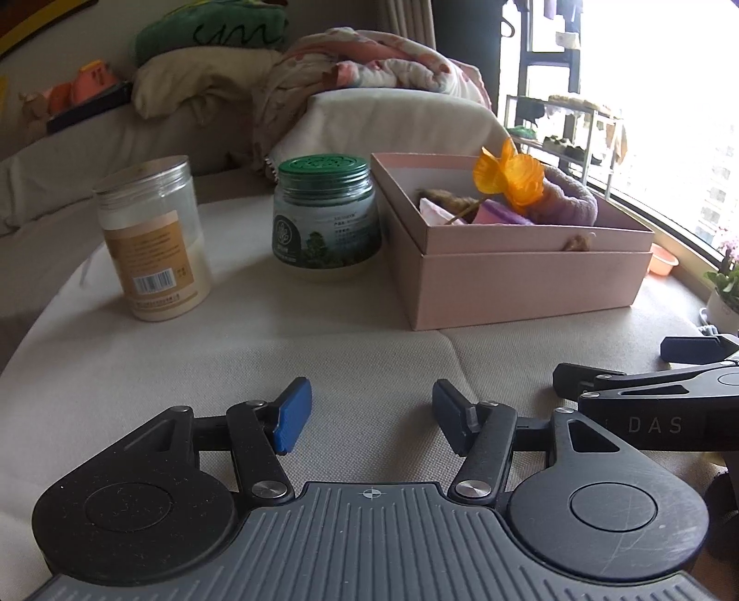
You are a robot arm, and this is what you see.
[request] Estimate the distance between the camera and point [472, 342]. Answer in centimeters. Digits only.
[reply] 19.9
[request] How far does point [555, 231] sit from point [472, 342], in centimeters? Digits only.
[reply] 8.4
[request] Is the green-lidded jar at [323, 213] nearer the camera than the floral blanket at [369, 69] is?
[reply] Yep.
[request] depth of point [555, 213]
Answer in centimeters. Digits only.
[reply] 23.7
[request] What's the camera depth reading for point [360, 464], in centimeters? Digits only.
[reply] 13.6
